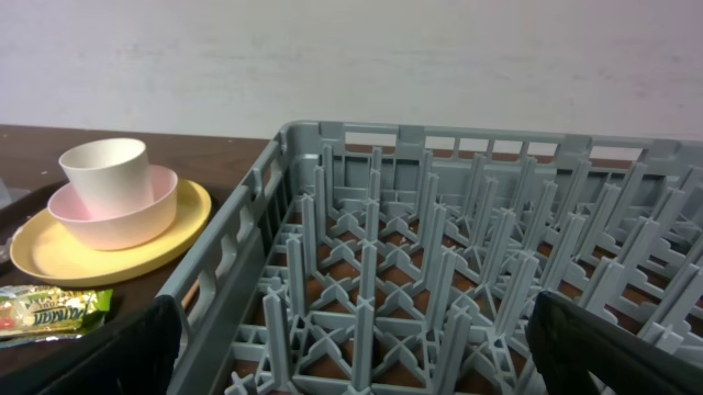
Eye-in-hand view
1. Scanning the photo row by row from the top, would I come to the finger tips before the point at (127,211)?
no
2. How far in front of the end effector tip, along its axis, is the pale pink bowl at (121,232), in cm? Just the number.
22
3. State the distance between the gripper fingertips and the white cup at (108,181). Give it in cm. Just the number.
33
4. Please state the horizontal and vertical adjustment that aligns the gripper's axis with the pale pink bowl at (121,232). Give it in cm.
left by 22, down by 10
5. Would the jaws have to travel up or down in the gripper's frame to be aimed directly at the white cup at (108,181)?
down
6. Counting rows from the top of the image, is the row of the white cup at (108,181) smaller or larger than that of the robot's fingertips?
smaller
